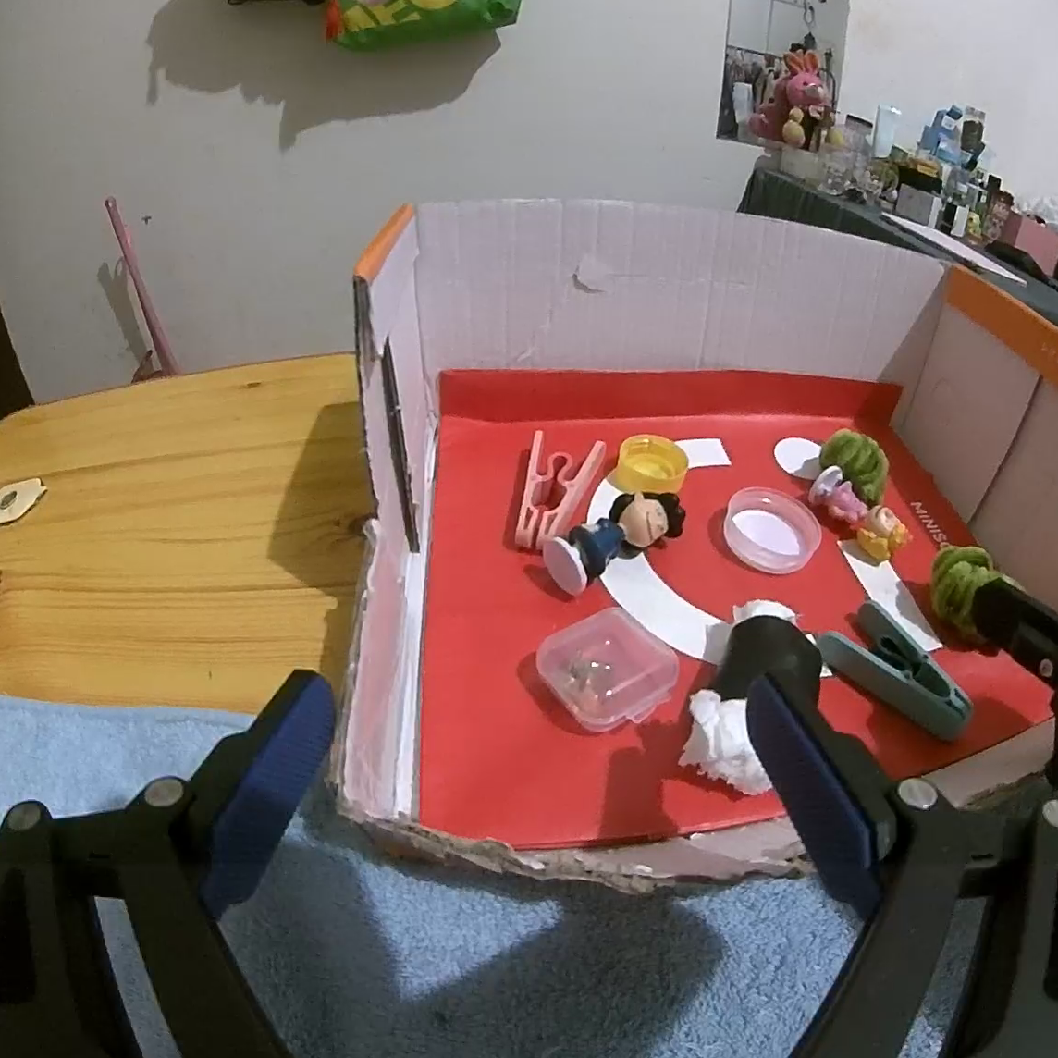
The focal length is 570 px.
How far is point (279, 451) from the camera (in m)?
0.25
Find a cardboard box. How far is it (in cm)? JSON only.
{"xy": [1002, 408], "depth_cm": 18.8}
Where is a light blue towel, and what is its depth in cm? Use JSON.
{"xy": [387, 971], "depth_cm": 9.7}
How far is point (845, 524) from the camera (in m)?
0.21
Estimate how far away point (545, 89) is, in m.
0.78
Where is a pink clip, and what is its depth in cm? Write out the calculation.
Position in the image: (540, 520)
Edge pixels: (524, 487), (581, 499)
Size in the image = √((581 − 524)² + (499 − 487)²) = 58 px
Physical size ≈ 2.2 cm
Distance = focal length × physical size ÷ size in the image = 570 × 2.2 ÷ 58 = 21.6 cm
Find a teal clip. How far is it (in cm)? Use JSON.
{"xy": [900, 674], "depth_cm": 14.3}
